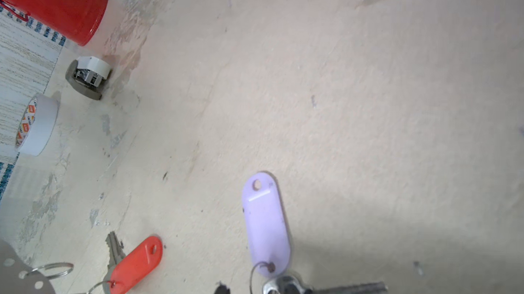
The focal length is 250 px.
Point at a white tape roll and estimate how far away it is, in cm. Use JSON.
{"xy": [36, 126], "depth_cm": 36.3}
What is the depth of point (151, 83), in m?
0.231
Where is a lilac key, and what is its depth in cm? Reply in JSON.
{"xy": [265, 224], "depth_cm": 12.6}
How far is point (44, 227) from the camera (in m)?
0.300
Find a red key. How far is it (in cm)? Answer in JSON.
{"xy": [136, 267], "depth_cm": 16.3}
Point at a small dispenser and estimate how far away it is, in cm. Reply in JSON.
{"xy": [89, 76], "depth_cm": 28.0}
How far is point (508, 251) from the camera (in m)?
0.076
